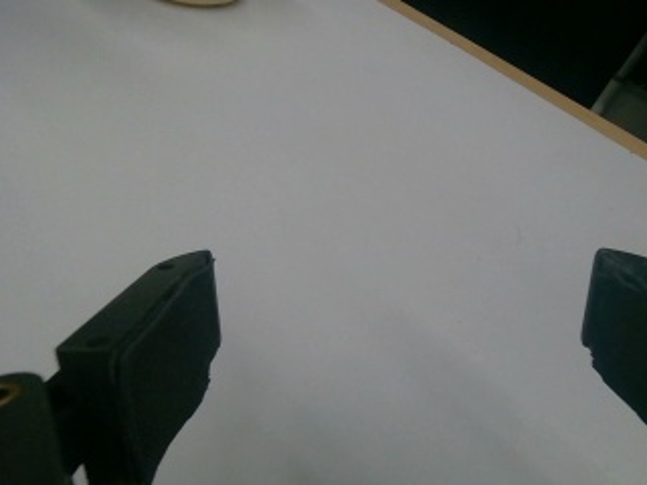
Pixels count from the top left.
which of the spot at pixel (300, 386) and the spot at pixel (269, 170) does the camera see from farther away
spot at pixel (269, 170)
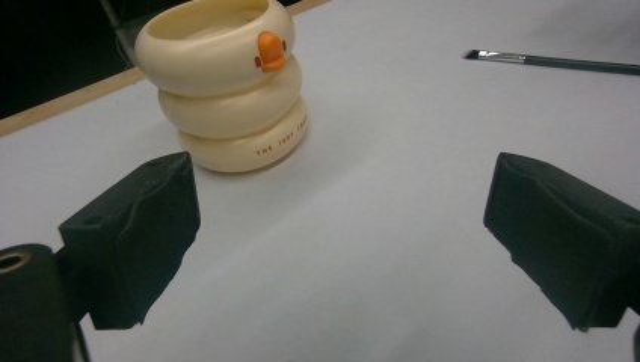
which of the spot at pixel (420, 254) and the spot at pixel (165, 17) does the camera see from farther away
spot at pixel (165, 17)
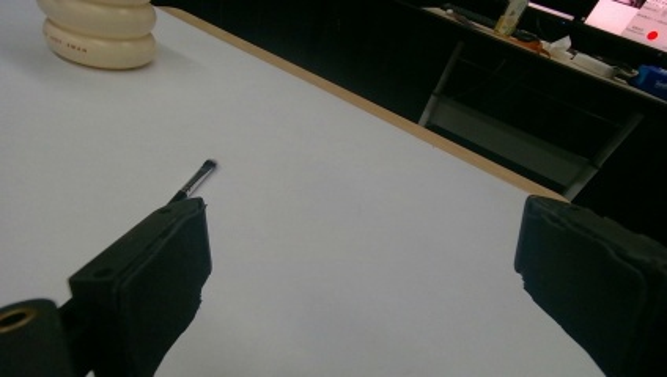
which of the spot at pixel (412, 36) and the spot at pixel (394, 153) does the camera see from farther away
spot at pixel (412, 36)
